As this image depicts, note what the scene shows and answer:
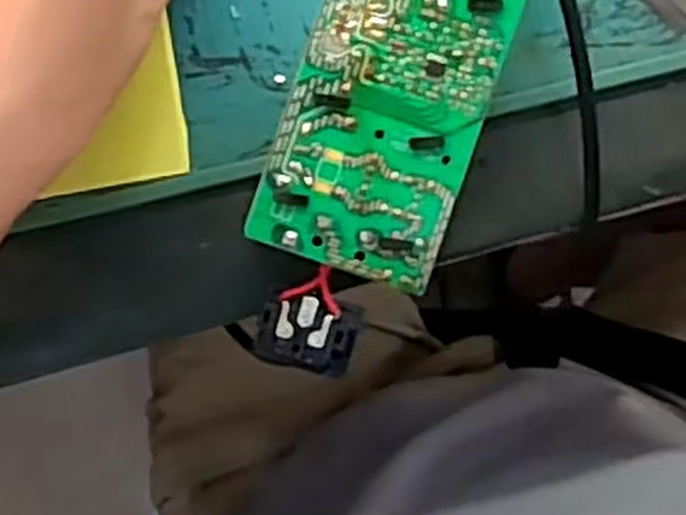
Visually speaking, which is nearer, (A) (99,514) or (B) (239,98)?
(B) (239,98)

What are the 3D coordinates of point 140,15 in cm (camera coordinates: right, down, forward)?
(-5.5, -6.6, 25.5)

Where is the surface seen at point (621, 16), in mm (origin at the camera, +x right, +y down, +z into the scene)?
(89, -77, 306)

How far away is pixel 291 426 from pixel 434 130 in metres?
0.323

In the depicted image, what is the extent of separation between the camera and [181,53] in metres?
0.301

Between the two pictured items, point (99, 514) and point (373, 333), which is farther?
point (99, 514)

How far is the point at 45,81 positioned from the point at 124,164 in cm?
7.5

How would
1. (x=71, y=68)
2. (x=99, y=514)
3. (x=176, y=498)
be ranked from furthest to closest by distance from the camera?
(x=99, y=514) → (x=176, y=498) → (x=71, y=68)

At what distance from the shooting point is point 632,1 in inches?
12.04

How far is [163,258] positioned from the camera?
12.32 inches

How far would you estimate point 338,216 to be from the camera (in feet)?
0.934

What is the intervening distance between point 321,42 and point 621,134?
105 mm

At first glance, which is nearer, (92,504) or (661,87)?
(661,87)

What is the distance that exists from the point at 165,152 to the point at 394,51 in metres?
0.080

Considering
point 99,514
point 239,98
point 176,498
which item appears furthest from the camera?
point 99,514

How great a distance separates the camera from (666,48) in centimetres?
30.7

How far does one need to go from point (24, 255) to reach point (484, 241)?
0.148m

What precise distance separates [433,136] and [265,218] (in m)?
0.055

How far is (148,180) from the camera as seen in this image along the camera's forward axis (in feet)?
0.992

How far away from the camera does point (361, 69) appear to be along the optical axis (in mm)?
281

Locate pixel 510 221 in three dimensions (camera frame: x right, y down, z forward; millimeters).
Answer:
(54, -12, 313)

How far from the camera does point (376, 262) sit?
286mm

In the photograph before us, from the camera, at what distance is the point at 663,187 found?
317 mm
